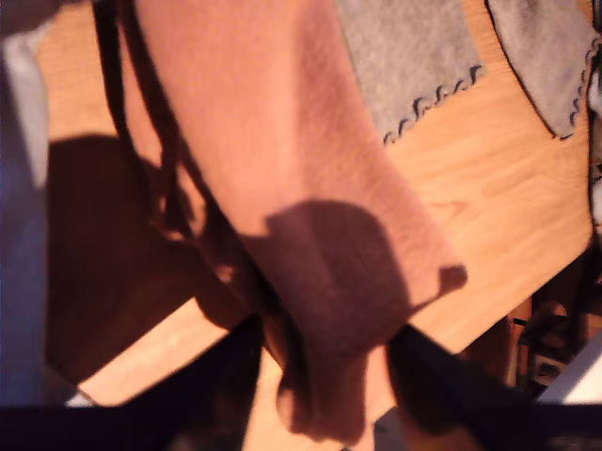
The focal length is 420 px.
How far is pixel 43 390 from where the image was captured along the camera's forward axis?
13.5 cm

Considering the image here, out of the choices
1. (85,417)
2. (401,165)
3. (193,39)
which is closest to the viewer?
(85,417)

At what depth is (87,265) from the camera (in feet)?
0.452

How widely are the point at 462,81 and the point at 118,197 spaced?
183mm

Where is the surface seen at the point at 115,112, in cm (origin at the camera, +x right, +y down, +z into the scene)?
(-6.1, -3.8, 13.6)

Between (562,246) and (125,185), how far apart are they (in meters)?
0.352

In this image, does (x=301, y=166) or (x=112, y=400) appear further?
(x=112, y=400)

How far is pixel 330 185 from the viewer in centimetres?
10.4

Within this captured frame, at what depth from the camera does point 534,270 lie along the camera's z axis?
0.333 meters

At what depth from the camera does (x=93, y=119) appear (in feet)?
0.434

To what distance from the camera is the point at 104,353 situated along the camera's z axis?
145 mm

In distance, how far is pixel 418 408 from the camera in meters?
0.101

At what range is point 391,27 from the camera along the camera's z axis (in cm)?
19.6

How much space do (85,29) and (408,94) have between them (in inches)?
5.66

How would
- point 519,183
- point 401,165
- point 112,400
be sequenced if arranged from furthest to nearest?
point 519,183, point 401,165, point 112,400

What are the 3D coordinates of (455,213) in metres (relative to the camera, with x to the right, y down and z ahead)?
(0.090, -0.010, 0.258)

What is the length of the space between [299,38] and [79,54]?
2.80 inches

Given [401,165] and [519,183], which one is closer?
[401,165]

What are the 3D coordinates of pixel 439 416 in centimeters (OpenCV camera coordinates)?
(2.7, 3.8, 8.8)

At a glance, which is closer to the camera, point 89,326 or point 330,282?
point 330,282

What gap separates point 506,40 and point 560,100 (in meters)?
0.078

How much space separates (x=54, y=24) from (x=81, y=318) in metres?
0.089

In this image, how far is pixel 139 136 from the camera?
0.427ft
